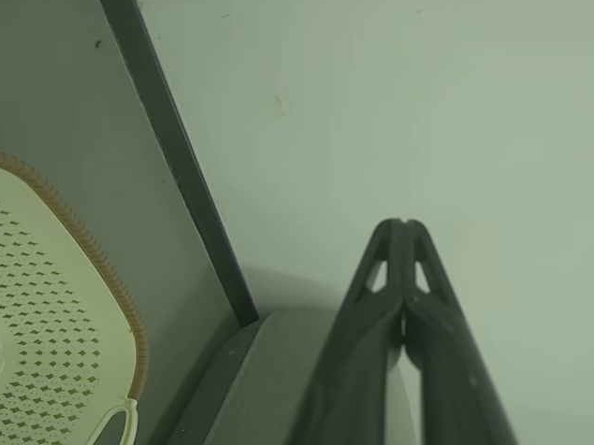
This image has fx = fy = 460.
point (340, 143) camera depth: 0.652 meters
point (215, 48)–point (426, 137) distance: 0.305 meters
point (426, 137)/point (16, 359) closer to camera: point (16, 359)
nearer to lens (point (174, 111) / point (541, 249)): point (541, 249)
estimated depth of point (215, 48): 0.628 meters
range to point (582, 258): 0.581 meters
